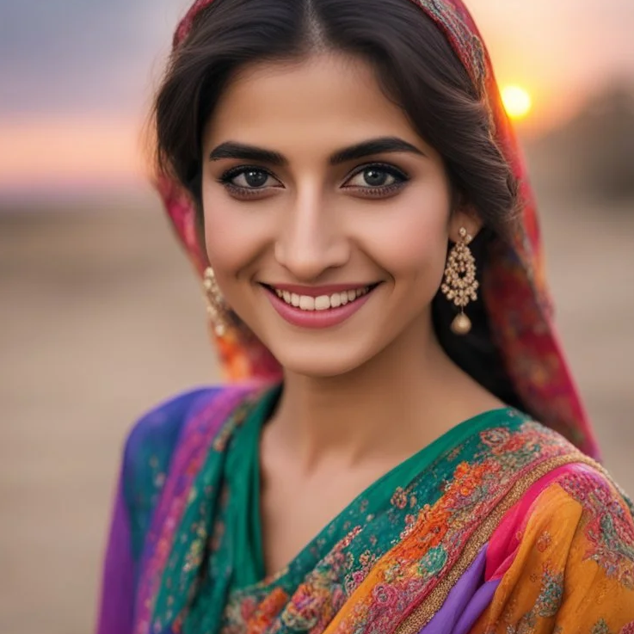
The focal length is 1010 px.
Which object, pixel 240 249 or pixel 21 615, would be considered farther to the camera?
pixel 21 615

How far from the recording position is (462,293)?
1.58 metres

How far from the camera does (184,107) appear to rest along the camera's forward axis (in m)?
1.52

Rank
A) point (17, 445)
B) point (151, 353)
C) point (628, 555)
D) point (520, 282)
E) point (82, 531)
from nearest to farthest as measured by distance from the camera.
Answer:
point (628, 555) < point (520, 282) < point (82, 531) < point (17, 445) < point (151, 353)

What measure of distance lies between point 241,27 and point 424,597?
85cm

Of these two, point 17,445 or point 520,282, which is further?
point 17,445

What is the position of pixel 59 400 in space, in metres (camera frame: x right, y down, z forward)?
(-2.01, 0.65, 7.88)

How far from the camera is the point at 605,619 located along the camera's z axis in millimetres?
1319

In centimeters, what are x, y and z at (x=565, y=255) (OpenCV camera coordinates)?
(275, -68, 1116)

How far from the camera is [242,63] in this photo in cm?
145

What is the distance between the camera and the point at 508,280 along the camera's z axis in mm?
1677

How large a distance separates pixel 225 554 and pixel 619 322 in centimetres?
769

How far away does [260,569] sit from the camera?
1.68 meters

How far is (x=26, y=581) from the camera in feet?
16.0

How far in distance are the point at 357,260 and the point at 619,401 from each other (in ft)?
19.8

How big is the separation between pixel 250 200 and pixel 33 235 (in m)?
12.8

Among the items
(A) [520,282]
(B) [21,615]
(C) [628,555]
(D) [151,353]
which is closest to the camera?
(C) [628,555]

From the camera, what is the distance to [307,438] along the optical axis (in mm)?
1761

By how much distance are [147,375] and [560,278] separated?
177 inches

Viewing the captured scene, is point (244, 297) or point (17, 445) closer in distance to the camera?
point (244, 297)

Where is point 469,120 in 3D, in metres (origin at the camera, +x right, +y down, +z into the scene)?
(0.22, -0.28, 1.44)

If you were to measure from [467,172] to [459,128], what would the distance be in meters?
0.07

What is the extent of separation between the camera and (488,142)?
4.85 ft
